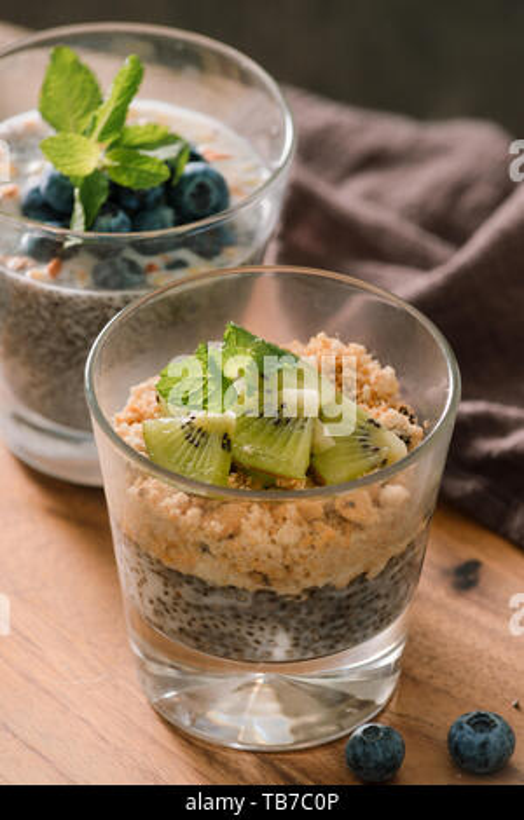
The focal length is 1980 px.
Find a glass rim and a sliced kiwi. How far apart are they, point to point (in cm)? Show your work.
Glass rim: at (282, 492), depth ≈ 41.1 cm
Sliced kiwi: at (355, 451), depth ≈ 43.2 cm
Offset in the image plane ≈ 1.8 cm
Depth offset = 43.2 - 41.1 = 2.1 cm
Distance = √(offset in the image plane² + depth offset²) = √(1.8² + 2.1²) = 2.8 cm
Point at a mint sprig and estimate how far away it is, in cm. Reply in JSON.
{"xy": [102, 135], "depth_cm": 52.8}
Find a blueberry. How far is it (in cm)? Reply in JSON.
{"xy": [481, 742], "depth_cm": 45.6}
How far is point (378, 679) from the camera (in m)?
0.470
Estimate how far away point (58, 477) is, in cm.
54.5
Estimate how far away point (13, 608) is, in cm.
50.3
